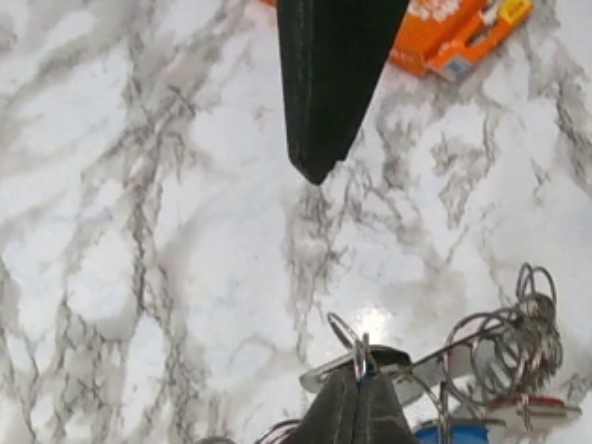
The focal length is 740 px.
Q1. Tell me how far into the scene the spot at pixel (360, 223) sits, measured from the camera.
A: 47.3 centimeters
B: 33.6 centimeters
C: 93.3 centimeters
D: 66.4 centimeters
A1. A

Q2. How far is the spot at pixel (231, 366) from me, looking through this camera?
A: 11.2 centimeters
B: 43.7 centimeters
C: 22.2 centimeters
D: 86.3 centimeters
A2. B

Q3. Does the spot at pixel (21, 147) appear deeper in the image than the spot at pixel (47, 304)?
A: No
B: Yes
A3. B

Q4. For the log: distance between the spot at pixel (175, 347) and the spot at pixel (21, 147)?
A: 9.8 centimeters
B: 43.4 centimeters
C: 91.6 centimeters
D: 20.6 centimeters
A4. D

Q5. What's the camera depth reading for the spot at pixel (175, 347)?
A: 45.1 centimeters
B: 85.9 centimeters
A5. A

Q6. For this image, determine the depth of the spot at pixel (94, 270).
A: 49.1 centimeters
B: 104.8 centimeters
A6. A

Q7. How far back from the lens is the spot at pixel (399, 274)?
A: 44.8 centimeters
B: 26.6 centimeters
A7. A

